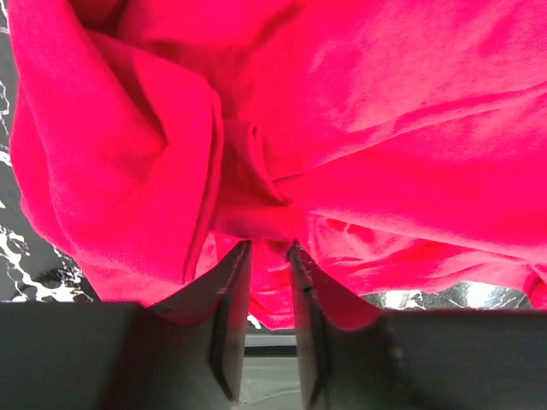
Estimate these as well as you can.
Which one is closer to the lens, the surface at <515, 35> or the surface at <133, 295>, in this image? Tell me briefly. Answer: The surface at <515, 35> is in front.
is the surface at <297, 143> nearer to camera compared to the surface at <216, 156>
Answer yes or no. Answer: no
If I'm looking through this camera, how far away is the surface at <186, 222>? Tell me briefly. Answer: Estimated at 128 mm.
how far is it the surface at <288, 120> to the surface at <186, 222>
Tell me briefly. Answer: 62 mm or so.
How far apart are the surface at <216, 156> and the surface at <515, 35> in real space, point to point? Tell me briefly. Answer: Roughly 126 mm in a straight line.
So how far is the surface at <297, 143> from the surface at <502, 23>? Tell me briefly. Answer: Approximately 91 mm.
